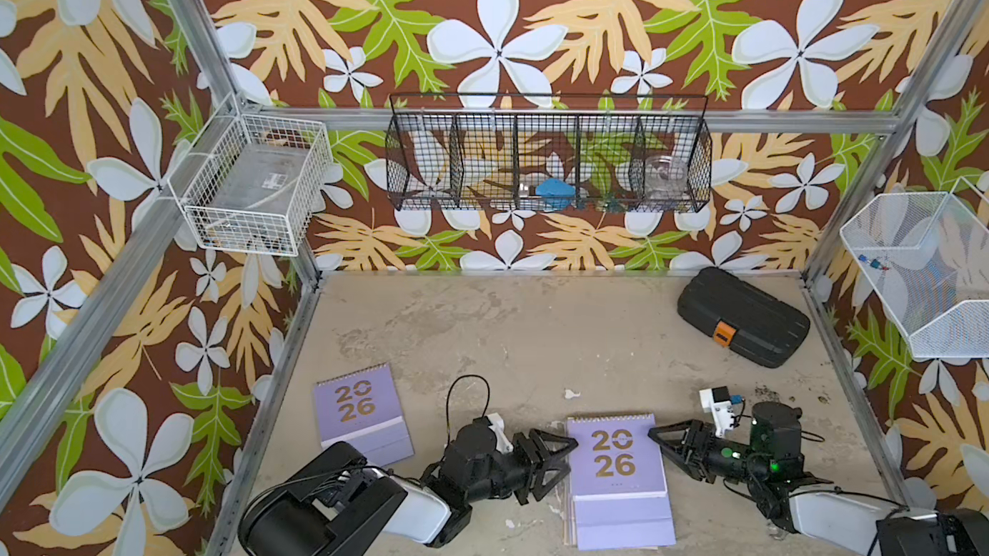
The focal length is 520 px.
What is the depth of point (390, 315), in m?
1.162
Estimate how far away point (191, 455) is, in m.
0.840
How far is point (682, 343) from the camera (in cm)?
111.3
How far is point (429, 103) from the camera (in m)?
0.940
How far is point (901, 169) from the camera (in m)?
0.979
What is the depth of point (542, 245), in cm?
121.8
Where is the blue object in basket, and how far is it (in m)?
(557, 196), 0.945 m
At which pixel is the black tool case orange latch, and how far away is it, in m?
(761, 327), 1.061 m
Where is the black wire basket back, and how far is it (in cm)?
(483, 152), 100.9 cm
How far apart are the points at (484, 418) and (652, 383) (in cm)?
36.7
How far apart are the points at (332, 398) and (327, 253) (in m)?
0.390
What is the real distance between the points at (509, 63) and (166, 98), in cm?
52.7
